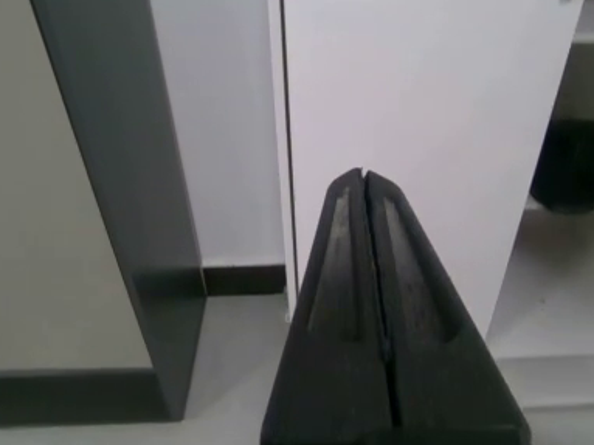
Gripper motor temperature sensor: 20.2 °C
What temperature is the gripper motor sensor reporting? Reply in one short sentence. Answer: The gripper motor sensor reports 20.2 °C.
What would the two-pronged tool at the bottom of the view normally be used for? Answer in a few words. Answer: Gripping and picking up objects
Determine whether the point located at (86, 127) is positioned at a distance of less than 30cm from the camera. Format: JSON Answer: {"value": false}
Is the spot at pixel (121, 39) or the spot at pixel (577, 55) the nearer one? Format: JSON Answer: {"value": "spot at pixel (121, 39)"}
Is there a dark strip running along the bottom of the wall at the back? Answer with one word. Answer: Yes
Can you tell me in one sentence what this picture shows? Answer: A black two-fingered gripper points toward a white panel, with a grey cabinet-like unit on the left and an open space holding a dark object on the right.
